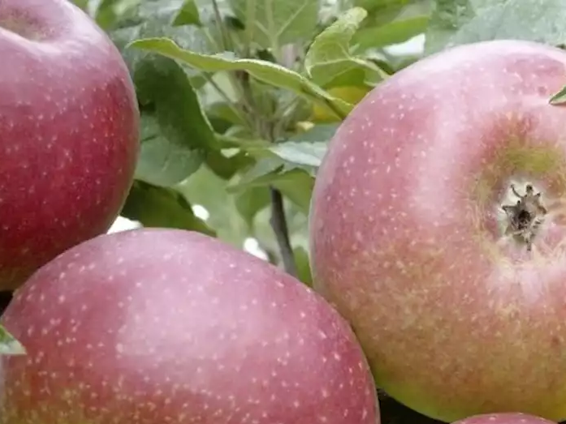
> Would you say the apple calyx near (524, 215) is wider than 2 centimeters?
nope
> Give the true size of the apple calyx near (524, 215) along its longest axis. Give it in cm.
1.4
